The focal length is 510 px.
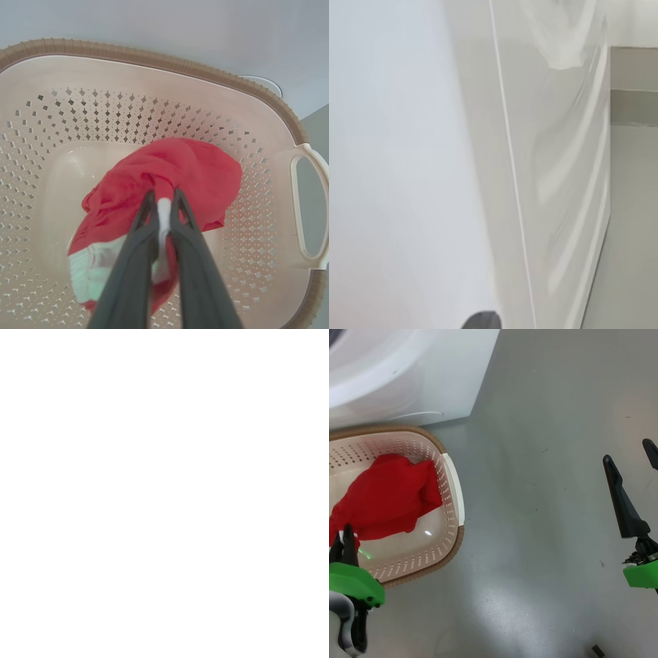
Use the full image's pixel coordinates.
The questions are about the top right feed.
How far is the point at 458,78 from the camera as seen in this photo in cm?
22.9

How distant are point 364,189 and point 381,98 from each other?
5.7cm

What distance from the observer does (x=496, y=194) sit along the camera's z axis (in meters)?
0.276

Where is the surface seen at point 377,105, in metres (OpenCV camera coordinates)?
(-0.051, -0.025, 0.248)

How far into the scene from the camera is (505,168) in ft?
0.930

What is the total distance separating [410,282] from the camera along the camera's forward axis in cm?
31.0

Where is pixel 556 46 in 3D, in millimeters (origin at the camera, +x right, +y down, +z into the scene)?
(44, -80, 366)

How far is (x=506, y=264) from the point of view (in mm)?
300

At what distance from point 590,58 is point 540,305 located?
248 millimetres

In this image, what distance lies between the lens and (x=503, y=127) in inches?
10.85

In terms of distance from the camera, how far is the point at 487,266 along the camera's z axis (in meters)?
0.282

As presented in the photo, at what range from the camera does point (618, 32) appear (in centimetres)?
111.3

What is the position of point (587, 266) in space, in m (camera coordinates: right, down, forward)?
(0.108, 0.119, 0.587)

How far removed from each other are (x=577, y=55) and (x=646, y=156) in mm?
507

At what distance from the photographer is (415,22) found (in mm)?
219
